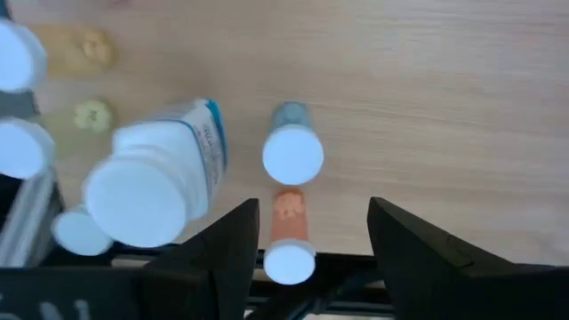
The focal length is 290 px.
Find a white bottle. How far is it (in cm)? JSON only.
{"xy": [156, 186], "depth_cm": 11.0}
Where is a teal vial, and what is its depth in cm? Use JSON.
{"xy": [292, 156], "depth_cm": 12.7}
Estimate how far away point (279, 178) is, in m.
0.130
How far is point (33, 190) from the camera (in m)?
0.201
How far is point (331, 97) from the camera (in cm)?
17.6
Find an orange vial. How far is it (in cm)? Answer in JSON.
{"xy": [288, 213], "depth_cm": 18.7}
